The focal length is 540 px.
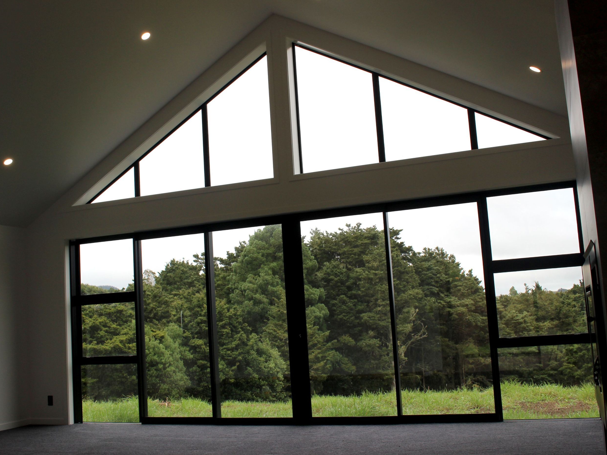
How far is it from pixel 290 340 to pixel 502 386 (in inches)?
89.9

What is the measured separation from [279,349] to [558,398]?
9.60 feet

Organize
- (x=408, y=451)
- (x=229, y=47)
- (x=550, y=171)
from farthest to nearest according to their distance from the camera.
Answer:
(x=229, y=47) > (x=550, y=171) > (x=408, y=451)

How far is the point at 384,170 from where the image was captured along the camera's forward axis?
594cm

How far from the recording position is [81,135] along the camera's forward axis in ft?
21.1

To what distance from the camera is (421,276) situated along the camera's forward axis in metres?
5.78

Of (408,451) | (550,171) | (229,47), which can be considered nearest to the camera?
(408,451)

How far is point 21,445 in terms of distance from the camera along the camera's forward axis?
19.0 ft

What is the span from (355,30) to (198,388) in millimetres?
4491

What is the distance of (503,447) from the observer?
4475mm

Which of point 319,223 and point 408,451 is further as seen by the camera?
point 319,223

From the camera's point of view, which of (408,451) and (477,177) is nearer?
(408,451)

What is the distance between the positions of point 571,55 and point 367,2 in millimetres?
2842

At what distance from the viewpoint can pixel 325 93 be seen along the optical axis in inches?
253

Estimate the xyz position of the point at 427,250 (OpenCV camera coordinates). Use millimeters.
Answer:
(1319, 250, 5786)

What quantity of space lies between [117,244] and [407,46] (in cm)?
436

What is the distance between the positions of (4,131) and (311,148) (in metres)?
3.31

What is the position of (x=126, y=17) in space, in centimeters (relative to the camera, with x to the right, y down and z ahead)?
(-172, -204, 525)

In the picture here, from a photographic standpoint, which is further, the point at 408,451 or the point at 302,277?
the point at 302,277

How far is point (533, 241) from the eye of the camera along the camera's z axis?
5.55 m

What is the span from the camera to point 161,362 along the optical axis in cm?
666

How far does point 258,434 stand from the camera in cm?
563

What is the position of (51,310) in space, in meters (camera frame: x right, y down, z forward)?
(-3.33, 1.09, 7.14)
